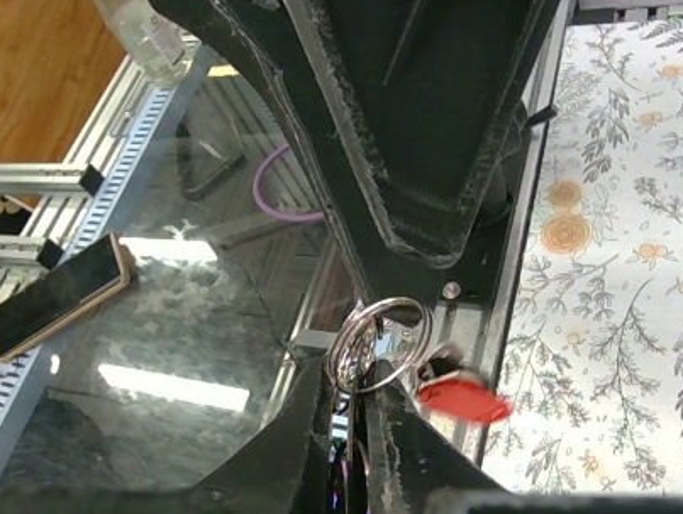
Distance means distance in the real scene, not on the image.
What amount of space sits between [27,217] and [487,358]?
67.9 centimetres

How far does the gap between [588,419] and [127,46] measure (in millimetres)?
671

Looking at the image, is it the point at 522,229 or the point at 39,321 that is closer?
the point at 522,229

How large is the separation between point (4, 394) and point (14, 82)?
1.270 metres

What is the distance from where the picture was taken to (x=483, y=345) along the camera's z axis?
516mm

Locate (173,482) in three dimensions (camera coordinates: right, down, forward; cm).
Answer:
(-14.1, 18.9, 55.1)

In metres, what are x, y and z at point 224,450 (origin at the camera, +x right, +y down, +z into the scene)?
(-0.098, 0.162, 0.550)

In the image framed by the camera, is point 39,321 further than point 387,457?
Yes

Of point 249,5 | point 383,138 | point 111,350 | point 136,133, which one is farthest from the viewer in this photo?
point 136,133

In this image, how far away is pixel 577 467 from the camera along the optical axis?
0.444 meters

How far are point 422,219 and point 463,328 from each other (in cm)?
43.0

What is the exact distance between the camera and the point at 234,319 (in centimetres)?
62.2

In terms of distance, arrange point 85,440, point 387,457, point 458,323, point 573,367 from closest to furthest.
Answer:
point 387,457
point 573,367
point 458,323
point 85,440

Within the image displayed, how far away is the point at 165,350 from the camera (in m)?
0.632

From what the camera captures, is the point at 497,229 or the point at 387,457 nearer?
the point at 387,457

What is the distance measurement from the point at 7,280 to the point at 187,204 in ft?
0.782

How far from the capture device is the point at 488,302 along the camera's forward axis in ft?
1.744

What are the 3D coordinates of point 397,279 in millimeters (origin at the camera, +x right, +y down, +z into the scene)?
(12, 5, 142)

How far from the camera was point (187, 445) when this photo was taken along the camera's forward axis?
56.6 cm

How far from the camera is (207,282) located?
2.169 ft

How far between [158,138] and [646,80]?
54.6 centimetres

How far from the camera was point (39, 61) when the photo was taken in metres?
1.748

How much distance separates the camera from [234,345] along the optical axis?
606mm
